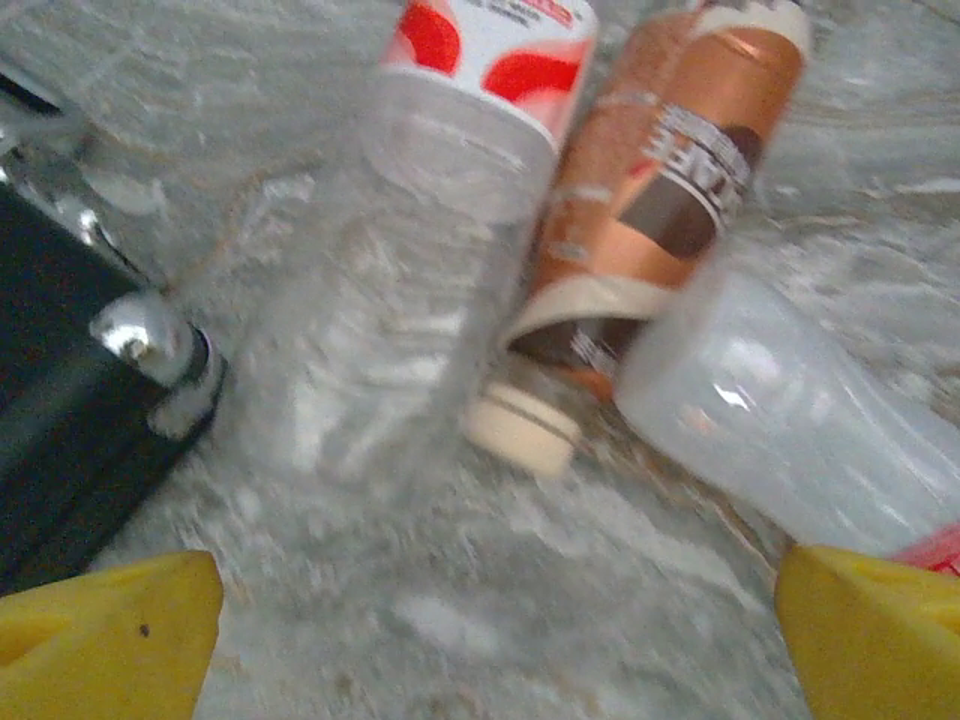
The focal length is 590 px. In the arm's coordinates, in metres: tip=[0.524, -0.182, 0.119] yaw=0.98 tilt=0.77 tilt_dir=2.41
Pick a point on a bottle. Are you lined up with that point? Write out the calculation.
Bottle: pixel (662, 161)
Where the gripper would land if lowered vertically: (453, 567)
Error right in the picture ~ 0.052 m
Error up in the picture ~ 0.108 m
Picture right, in the arm's axes = (cos(yaw), sin(yaw)) = (cos(0.98), sin(0.98)) = (0.557, 0.830)
Picture up, in the arm's axes = (-sin(yaw), cos(yaw)) = (-0.830, 0.557)
Move = error right * picture right + error up * picture up = 0.052 * (0.557, 0.830) + 0.108 * (-0.830, 0.557) = (-0.061, 0.103) m
Target = tip + move = (0.524, -0.182) + (-0.061, 0.103) = (0.463, -0.079) m
Distance to move = sqrt((-0.061)**2 + 0.103**2) = 0.120 m
Lined up (within 0.02 m)? 0.120 >= 0.02, so no
